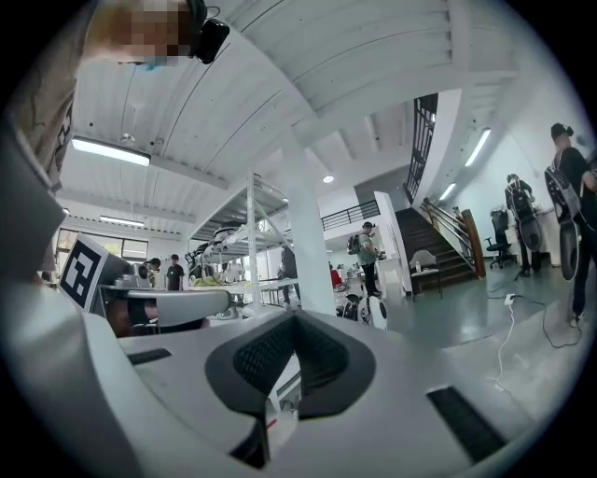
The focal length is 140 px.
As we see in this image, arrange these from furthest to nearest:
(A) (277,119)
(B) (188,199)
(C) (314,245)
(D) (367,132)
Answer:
1. (D) (367,132)
2. (B) (188,199)
3. (A) (277,119)
4. (C) (314,245)

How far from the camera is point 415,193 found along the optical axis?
157.41 inches

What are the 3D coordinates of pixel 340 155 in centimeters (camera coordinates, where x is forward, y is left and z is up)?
(527.3, -176.5, 344.5)

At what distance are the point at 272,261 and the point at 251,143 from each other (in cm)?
619.6

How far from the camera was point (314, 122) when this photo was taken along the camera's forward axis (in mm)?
1298

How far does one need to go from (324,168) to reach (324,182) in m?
1.01

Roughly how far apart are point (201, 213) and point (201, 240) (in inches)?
53.94

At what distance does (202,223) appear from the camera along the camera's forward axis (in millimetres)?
1543

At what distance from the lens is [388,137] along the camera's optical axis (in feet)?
14.49

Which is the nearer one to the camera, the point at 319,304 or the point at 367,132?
the point at 319,304

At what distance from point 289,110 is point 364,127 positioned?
4.51 meters

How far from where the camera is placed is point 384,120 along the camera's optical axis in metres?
3.65

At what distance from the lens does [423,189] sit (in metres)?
3.04

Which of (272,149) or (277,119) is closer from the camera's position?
(277,119)

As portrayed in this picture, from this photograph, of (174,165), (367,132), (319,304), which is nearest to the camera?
(319,304)

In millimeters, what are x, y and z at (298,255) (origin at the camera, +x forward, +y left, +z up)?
(1195, 6, -150)

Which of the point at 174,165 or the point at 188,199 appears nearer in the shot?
the point at 174,165

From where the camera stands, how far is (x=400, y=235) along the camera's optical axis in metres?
2.25

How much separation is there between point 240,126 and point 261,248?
149.4 centimetres

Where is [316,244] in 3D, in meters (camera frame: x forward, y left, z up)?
(1.210, -0.156, -0.055)

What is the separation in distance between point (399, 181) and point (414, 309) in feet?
18.92

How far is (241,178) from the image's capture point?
2037mm

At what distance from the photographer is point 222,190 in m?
2.30
